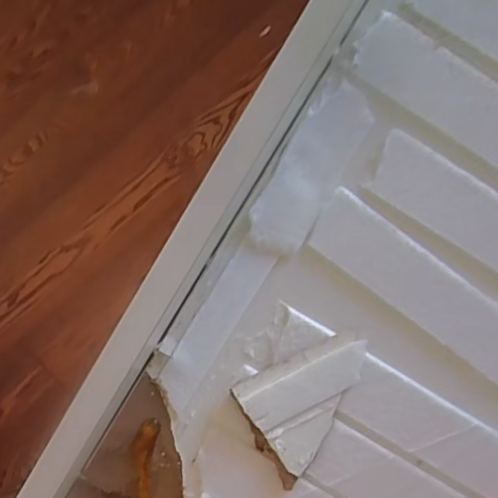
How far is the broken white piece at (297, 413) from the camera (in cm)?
24.7
